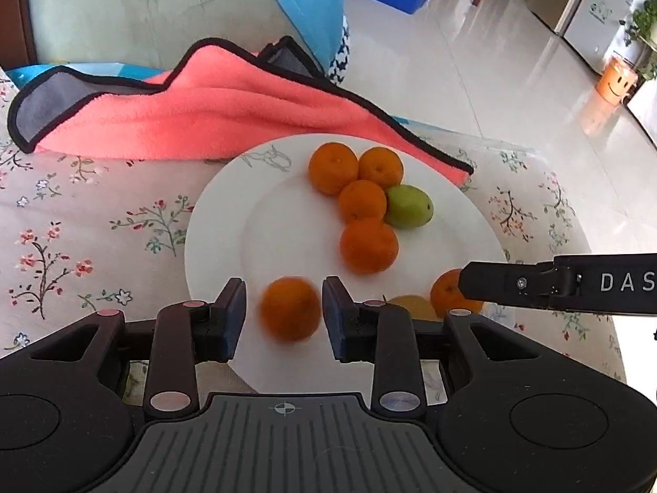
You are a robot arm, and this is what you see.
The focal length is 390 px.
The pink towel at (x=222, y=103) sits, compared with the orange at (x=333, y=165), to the left in the photo.
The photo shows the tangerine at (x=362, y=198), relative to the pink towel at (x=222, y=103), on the right.
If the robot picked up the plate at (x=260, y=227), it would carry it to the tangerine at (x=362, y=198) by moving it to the right in the frame.
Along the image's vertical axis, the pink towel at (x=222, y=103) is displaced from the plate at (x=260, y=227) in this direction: up.
